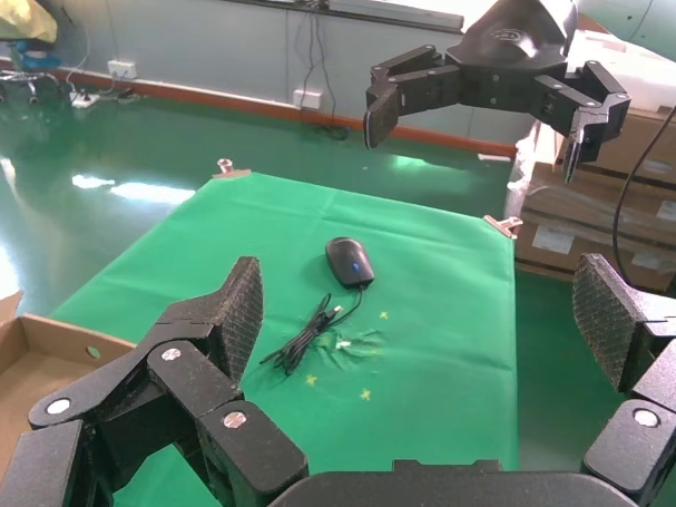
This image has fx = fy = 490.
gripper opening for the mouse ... 5.7 centimetres
